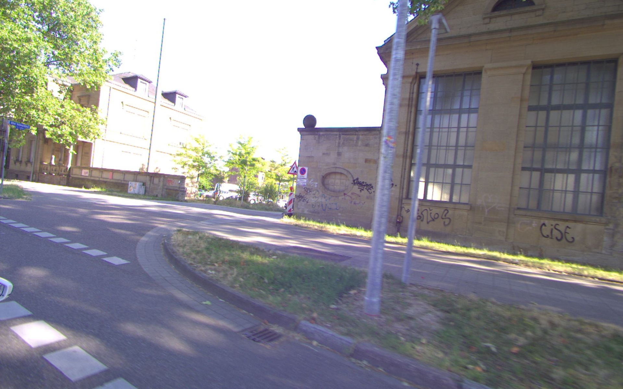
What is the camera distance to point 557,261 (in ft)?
34.5

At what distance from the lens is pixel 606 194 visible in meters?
10.7

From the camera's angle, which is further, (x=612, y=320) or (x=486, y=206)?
(x=486, y=206)

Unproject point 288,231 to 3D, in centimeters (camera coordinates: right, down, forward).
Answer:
(-86, 96, 1117)

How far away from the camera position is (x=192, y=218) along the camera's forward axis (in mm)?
12568

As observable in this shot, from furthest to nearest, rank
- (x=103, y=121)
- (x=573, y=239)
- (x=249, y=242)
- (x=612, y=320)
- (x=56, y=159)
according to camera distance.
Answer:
(x=56, y=159), (x=103, y=121), (x=573, y=239), (x=249, y=242), (x=612, y=320)

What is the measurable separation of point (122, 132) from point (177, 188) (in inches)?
590

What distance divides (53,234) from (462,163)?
13496 mm

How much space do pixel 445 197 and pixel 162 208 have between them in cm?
1272

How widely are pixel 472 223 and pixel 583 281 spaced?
16.0 feet

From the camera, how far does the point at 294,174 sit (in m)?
17.0

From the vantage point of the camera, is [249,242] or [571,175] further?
[571,175]

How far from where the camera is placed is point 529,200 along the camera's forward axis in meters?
11.9

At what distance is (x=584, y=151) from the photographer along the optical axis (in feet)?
36.9

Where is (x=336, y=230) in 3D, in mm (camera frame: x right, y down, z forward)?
(894, 1014, 12236)

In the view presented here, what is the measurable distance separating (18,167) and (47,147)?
17.2 feet

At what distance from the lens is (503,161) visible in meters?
12.0

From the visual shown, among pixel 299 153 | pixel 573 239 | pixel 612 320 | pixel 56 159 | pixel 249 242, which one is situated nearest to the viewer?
pixel 612 320

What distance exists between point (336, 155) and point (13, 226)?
1178 cm

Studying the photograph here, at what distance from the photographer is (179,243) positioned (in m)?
6.97

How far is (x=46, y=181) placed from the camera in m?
29.3

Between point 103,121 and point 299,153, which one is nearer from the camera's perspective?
point 299,153

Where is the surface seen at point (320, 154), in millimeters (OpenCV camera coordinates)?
(385, -2327, 16008)
